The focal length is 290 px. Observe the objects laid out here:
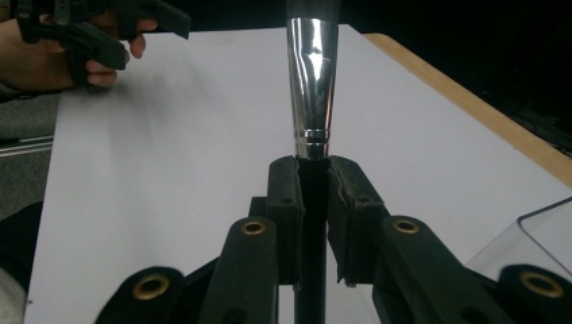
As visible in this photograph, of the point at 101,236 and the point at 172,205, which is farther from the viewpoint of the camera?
the point at 172,205

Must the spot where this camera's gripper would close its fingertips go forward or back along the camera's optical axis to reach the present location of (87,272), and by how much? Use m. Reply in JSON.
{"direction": "forward", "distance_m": 0.092}

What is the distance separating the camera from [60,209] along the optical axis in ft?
0.775

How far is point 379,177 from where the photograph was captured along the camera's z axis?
30.5 cm

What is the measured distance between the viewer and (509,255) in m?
0.154

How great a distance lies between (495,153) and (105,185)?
430 millimetres

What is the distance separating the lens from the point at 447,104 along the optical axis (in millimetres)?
425

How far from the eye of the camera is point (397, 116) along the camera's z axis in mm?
389

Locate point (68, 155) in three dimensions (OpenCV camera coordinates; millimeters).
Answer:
(-207, -6, 278)

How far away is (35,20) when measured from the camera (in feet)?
0.772

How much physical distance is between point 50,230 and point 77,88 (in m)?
0.205

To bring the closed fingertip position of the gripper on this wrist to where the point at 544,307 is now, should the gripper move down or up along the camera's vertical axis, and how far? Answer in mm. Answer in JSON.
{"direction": "down", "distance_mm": 17}

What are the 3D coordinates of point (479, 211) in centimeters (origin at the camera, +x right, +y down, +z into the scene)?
(19.1, 4.9, 28.7)

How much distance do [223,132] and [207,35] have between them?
26.1cm

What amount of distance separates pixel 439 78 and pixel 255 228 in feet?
1.852

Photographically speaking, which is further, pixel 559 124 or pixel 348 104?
pixel 559 124

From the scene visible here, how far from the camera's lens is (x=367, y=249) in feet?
0.238

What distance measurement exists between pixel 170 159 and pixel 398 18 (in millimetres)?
1369

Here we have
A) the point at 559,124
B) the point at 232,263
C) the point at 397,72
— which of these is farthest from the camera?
the point at 559,124

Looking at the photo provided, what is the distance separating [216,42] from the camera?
0.486 m

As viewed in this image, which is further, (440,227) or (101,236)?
(440,227)

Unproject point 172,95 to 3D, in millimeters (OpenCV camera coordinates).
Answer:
(-143, -84, 368)

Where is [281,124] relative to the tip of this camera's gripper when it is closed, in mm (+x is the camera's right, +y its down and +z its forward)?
(-14, -50, 237)

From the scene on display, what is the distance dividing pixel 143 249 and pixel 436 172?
29.6cm

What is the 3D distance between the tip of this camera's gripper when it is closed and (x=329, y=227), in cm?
2.8

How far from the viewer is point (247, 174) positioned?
288mm

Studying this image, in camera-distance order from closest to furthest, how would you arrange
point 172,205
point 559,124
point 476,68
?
point 172,205, point 476,68, point 559,124
